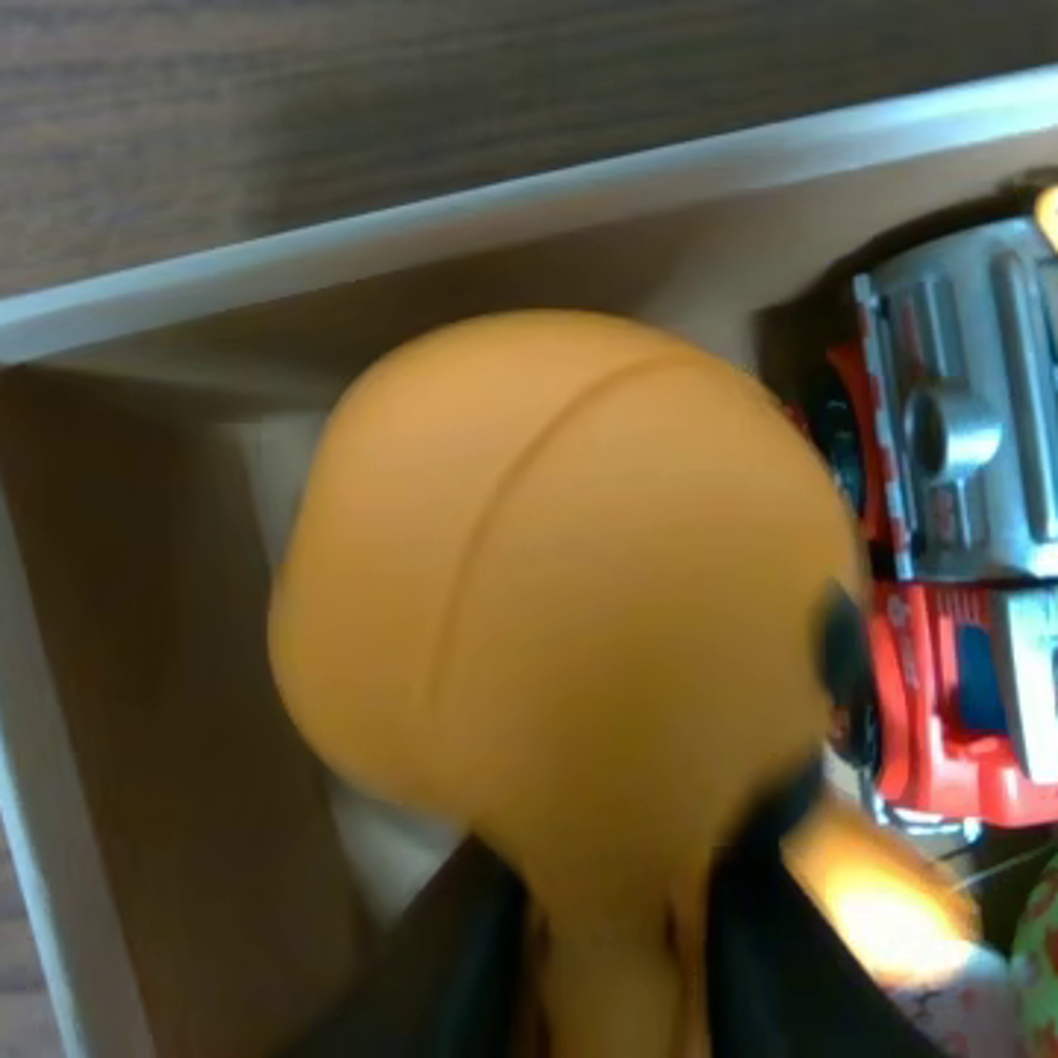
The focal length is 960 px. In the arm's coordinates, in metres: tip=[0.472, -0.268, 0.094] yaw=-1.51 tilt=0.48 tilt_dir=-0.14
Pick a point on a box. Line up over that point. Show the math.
Box: at (110, 401)
Spot straight below the gripper: (589, 868)
Gap right in the image ≈ -0.061 m
Gap up in the image ≈ 0.051 m
Image right, in the arm's axes = (cos(yaw), sin(yaw)) = (cos(-1.51), sin(-1.51)) = (0.061, -0.998)
Image up, in the arm's axes = (-sin(yaw), cos(yaw)) = (0.998, 0.061)
Move = gap right × image right + gap up × image up = -0.061 × (0.061, -0.998) + 0.051 × (0.998, 0.061) = (0.047, 0.064) m
New position = tip + move = (0.472, -0.268) + (0.047, 0.064) = (0.519, -0.204) m
Length of the move = √(0.047² + 0.064²) = 0.079 m
Lined up to begin with (within 0.02 m)? 0.079 ≥ 0.02, so no
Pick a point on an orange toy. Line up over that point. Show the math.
Orange toy: at (568, 577)
Spot straight below the gripper: (589, 868)
Gap right in the image ≈ -0.003 m
Gap up in the image ≈ 0.029 m
Image right, in the arm's axes = (cos(yaw), sin(yaw)) = (cos(-1.51), sin(-1.51)) = (0.061, -0.998)
Image up, in the arm's axes = (-sin(yaw), cos(yaw)) = (0.998, 0.061)
Move = gap right × image right + gap up × image up = -0.003 × (0.061, -0.998) + 0.029 × (0.998, 0.061) = (0.029, 0.005) m
New position = tip + move = (0.472, -0.268) + (0.029, 0.005) = (0.501, -0.263) m
Length of the move = √(0.029² + 0.005²) = 0.029 m
Lined up to begin with (within 0.02 m)? 0.029 ≥ 0.02, so no
